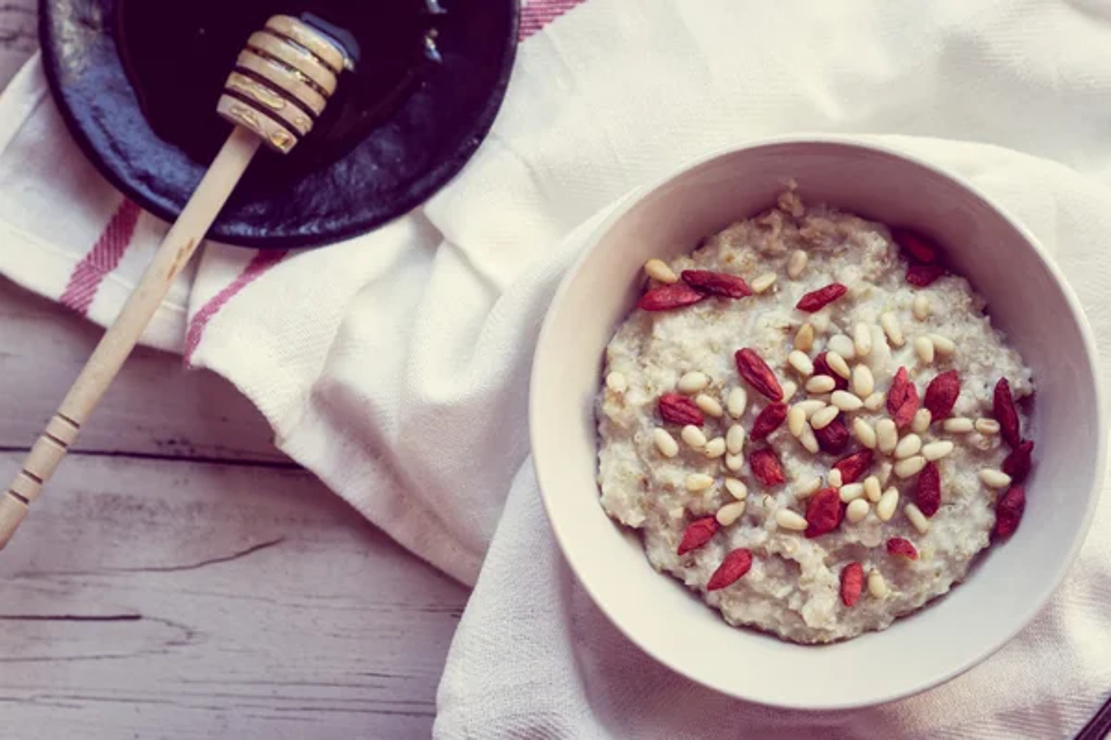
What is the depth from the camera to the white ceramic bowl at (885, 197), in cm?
54.2
